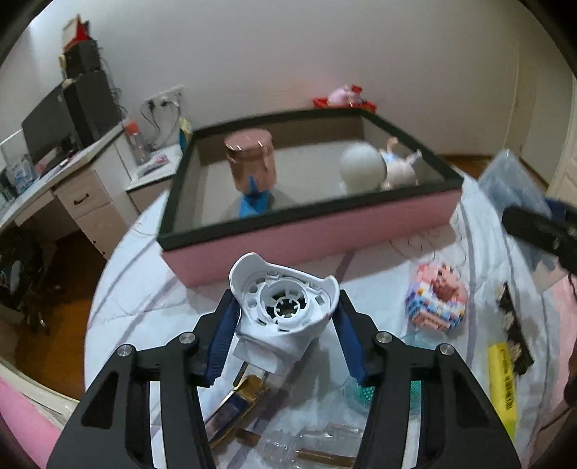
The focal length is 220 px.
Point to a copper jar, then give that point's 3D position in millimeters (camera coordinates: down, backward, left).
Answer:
(251, 164), at (-67, -196, 30)

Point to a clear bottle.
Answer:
[317,451]

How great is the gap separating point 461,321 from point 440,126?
6.778 feet

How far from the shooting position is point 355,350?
0.075m

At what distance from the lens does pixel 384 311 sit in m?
0.145

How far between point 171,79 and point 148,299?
1.260 m

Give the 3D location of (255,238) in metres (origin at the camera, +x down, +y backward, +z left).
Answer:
(0.000, -0.152, 0.019)

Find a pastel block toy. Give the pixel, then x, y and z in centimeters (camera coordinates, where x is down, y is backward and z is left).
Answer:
(436, 303), at (4.6, -12.3, -10.7)

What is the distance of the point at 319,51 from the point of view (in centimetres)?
93.3

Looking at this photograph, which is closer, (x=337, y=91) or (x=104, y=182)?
(x=104, y=182)

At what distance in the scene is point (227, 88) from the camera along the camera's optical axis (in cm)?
100.6

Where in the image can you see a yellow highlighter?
[503,382]

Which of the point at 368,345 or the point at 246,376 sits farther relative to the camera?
the point at 246,376

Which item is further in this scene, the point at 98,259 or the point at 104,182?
the point at 98,259

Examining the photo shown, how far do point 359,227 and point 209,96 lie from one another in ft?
4.083

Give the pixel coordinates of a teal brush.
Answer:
(364, 391)

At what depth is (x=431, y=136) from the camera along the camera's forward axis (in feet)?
4.828

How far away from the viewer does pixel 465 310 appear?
5.13 inches

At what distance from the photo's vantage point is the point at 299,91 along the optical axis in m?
1.108

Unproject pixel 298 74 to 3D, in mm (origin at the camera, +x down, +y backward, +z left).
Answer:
(-936, -1026, -84)

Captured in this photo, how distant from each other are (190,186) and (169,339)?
0.543 ft

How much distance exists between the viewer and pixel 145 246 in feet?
0.690

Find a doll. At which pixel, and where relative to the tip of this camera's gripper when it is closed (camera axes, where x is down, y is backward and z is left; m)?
(400, 168), offset (-0.108, -0.073, -0.124)
